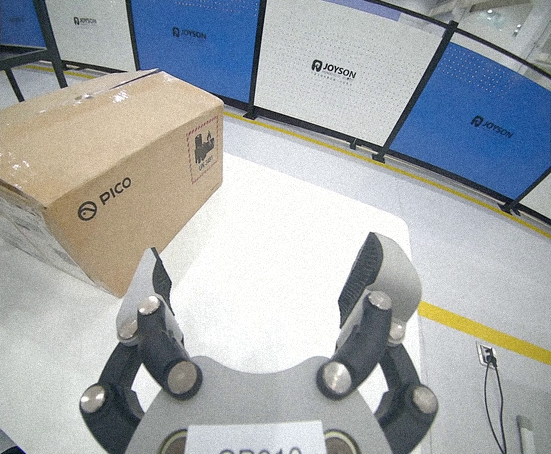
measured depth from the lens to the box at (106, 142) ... 8 inches.
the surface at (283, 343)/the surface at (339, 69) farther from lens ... The surface at (339, 69).
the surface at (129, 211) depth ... 9 inches.
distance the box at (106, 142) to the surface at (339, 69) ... 90 inches.
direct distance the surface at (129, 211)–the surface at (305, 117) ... 94 inches.
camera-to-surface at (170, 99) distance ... 12 inches.
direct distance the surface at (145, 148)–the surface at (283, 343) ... 11 inches.
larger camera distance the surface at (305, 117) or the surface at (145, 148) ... The surface at (305, 117).
